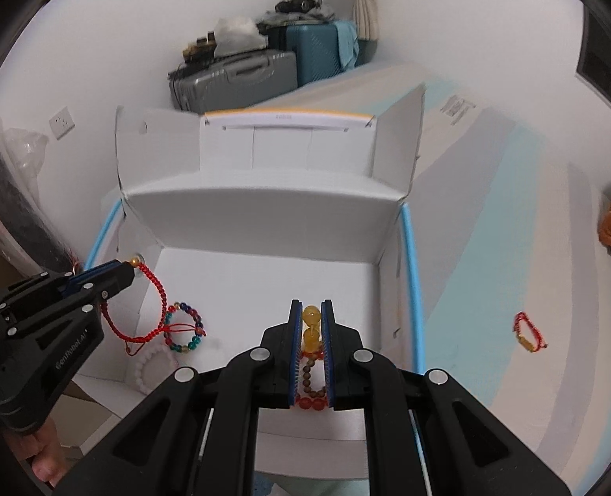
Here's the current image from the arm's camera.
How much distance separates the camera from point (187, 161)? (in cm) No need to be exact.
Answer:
Roughly 40 centimetres.
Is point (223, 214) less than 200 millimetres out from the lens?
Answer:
No.
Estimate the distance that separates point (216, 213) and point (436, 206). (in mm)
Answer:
Roughly 357 millimetres.
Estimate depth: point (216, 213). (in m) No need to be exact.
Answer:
Roughly 0.26 metres.
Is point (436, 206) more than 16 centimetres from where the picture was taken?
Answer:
Yes.
